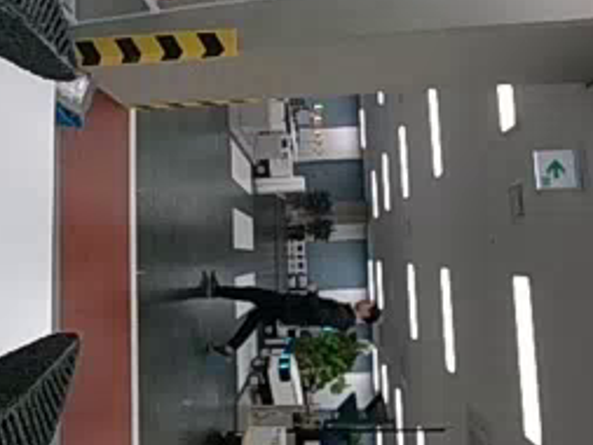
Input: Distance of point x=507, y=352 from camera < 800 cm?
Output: yes
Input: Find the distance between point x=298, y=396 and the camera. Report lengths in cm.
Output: 703.4
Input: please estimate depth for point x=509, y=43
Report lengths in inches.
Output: 90.9
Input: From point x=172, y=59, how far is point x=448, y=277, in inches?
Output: 194.1
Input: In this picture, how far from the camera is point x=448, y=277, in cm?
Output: 632.0
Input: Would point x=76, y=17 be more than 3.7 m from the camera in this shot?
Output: no
